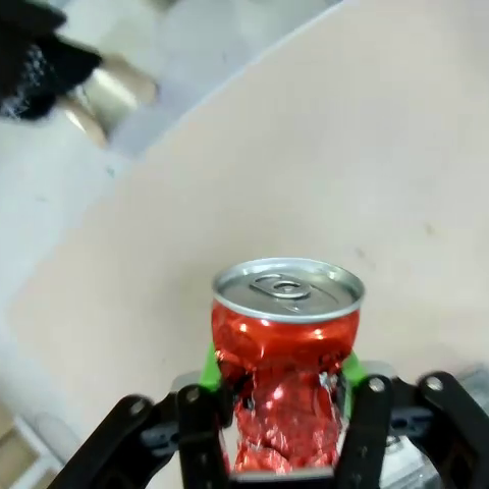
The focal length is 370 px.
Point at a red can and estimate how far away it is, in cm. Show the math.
Position in the image: (285, 313)
Edge pixels: (219, 362), (339, 366)
Span in the image = sqrt((339 - 219)**2 + (366 - 362)**2) = 120 px
Physical span ~ 3.9 cm
Depth = focal length * physical span / span in the image = 370 * 3.9 / 120 = 12.0 cm
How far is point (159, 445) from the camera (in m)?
0.100
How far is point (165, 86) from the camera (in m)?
1.065
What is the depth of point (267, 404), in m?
0.109
